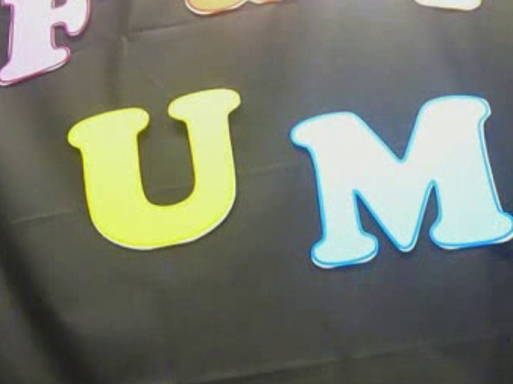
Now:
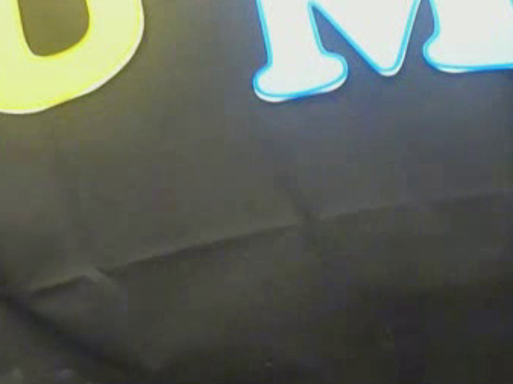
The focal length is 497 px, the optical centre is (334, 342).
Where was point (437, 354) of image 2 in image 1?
out of view
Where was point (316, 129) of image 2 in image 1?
[354, 289]
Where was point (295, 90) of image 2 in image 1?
[341, 260]
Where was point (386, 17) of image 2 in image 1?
[406, 205]
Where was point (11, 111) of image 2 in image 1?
[125, 245]
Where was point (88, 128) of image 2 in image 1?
[186, 271]
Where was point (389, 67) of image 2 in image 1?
[406, 245]
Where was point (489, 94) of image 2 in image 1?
[475, 263]
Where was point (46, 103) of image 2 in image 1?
[155, 244]
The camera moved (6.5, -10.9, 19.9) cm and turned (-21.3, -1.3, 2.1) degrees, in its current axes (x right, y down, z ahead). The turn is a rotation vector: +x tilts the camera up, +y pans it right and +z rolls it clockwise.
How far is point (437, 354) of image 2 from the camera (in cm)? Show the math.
In image 1: out of view, so can't triangulate
Depth by eye ≈ 71.6 cm
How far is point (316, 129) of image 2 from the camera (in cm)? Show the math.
In image 1: (354, 289)
Lens distortion: too large to triangulate
Depth by eye ≈ 53.5 cm
